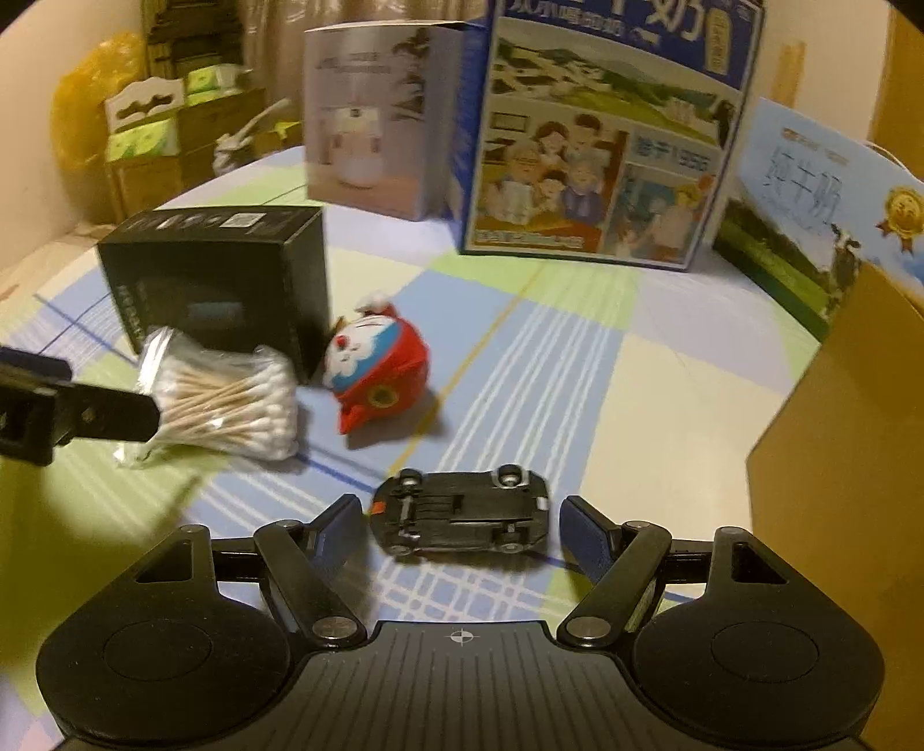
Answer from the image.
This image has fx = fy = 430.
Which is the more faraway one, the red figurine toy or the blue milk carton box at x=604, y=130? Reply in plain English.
Of the red figurine toy and the blue milk carton box at x=604, y=130, the one with the larger depth is the blue milk carton box.
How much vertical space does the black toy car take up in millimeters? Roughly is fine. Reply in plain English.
The black toy car rises 38 millimeters from the work surface.
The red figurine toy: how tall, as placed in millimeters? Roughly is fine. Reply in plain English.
In this pose, the height of the red figurine toy is 45 millimeters.
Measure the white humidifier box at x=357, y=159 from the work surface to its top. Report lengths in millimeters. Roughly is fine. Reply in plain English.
The white humidifier box at x=357, y=159 stands 95 millimeters high.
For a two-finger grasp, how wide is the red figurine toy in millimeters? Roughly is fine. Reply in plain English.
To grasp the red figurine toy, the gripper must open about 44 millimeters.
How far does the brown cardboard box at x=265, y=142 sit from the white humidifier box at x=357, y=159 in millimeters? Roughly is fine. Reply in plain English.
distance from the white humidifier box at x=357, y=159 to the brown cardboard box at x=265, y=142 is roughly 741 millimeters
